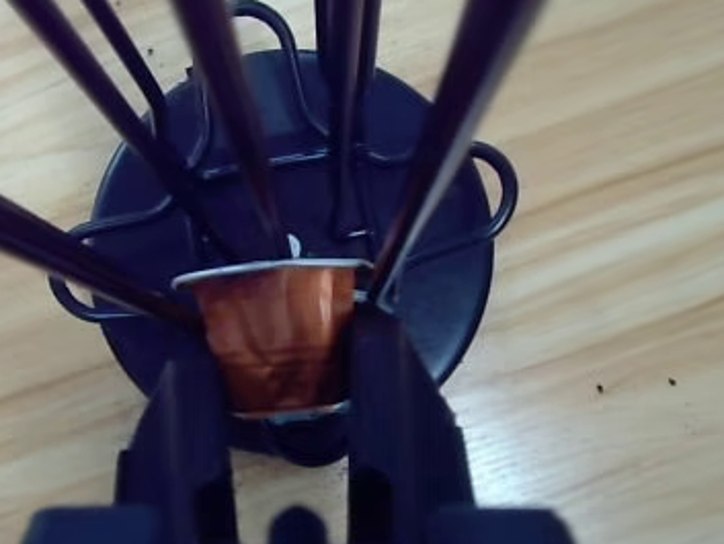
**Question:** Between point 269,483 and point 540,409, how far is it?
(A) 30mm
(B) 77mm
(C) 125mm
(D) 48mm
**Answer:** (B) 77mm

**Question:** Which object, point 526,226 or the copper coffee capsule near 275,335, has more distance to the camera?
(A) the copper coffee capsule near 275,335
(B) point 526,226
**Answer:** (B) point 526,226

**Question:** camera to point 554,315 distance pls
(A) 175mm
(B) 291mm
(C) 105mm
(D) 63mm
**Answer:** (A) 175mm

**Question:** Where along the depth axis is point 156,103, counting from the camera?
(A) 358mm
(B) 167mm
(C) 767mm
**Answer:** (B) 167mm

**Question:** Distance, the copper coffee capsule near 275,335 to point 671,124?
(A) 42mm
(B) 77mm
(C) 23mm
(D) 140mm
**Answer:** (D) 140mm

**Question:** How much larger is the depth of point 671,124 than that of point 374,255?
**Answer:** 27mm

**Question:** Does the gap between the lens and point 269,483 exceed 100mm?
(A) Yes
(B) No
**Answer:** (A) Yes

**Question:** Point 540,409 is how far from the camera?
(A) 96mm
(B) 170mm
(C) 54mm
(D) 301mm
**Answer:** (B) 170mm

